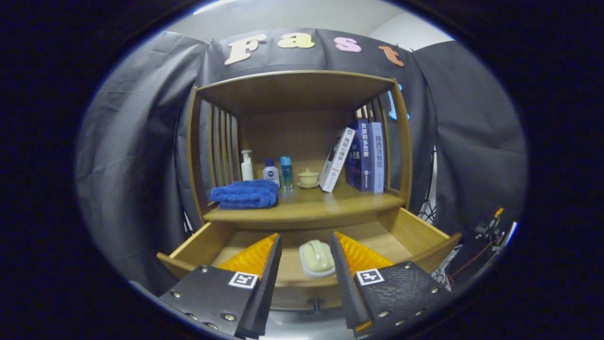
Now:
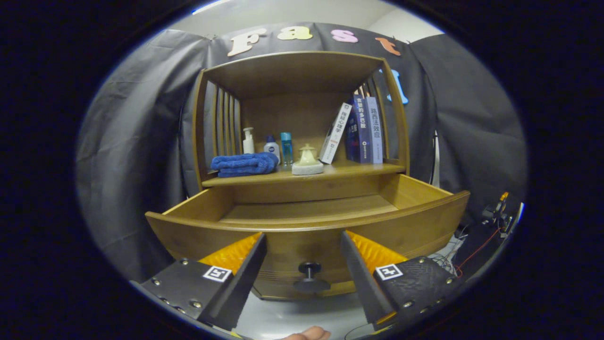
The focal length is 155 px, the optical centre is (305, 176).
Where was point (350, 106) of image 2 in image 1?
[353, 132]
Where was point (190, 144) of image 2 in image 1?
[186, 161]
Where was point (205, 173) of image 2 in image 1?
[205, 205]
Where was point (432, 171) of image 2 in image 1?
[428, 185]
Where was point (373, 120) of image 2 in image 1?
[376, 149]
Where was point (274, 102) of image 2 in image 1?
[273, 120]
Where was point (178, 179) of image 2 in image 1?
[175, 197]
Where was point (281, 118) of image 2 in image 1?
[280, 137]
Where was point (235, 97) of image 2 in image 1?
[232, 114]
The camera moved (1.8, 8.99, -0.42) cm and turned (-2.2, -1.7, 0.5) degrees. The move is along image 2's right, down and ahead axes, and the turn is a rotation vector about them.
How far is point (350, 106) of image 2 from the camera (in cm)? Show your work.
Same point in image 1: (353, 132)
Lens distortion: too large to triangulate
Estimated depth ≈ 48.9 cm
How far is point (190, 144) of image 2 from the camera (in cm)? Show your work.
Same point in image 1: (186, 161)
Lens distortion: too large to triangulate
Estimated depth ≈ 64.9 cm
